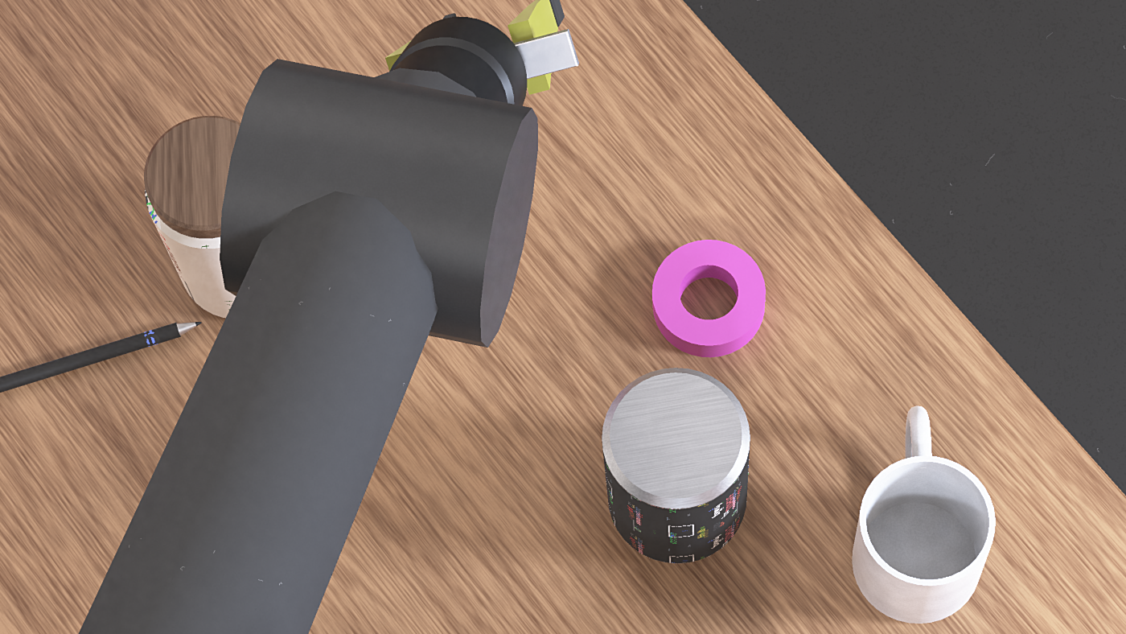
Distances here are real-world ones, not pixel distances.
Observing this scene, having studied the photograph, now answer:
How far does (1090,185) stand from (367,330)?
4.437 feet

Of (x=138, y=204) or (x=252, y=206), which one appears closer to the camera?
(x=252, y=206)

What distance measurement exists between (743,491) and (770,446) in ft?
0.247

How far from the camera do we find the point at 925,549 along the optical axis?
1.487 meters

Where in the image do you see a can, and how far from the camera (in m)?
[676, 464], 1.399 m

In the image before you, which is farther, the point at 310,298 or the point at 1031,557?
the point at 1031,557

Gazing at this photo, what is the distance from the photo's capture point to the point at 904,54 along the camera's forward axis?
2.378 m

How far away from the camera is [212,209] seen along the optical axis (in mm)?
1436

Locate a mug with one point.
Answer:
(922, 533)

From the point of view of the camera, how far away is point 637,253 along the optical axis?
5.110ft

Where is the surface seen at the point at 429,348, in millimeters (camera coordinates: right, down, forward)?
(-73, 17, 1544)

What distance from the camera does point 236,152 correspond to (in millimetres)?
1123

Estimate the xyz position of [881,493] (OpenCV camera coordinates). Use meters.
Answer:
(0.165, 0.091, 1.456)

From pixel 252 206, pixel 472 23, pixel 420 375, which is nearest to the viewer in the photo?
pixel 252 206

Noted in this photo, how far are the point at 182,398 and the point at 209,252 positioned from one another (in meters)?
0.118

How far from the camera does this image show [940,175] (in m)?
2.337

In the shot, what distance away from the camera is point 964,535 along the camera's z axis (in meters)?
1.489

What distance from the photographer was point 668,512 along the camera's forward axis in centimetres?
140.2

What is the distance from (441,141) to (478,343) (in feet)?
0.294
